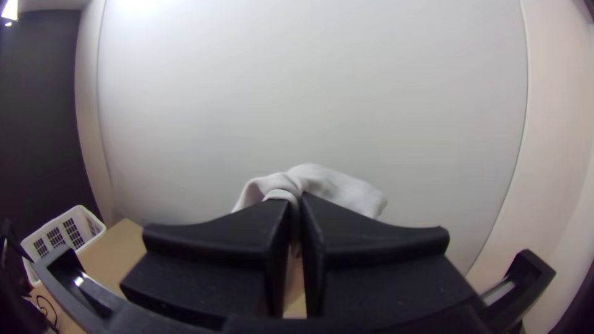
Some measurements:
Length of the straight line joining point <382, 66> and point <316, 36>? I need it in m. Roughly is fine.
0.18

How far back from the lens is point <232, 175>? I need it in m. Roughly is fine.
0.63

need distance point <305, 56> to point <275, 87>
I need it in m. Roughly is fine.
0.11

Length of the straight line joining point <219, 176> and point <232, 175>? I need it in m. Roughly is fine.
0.05

Work out how far point <388, 186> is from the camera's viewpoint. I need it in m. Roughly is fine.
0.53

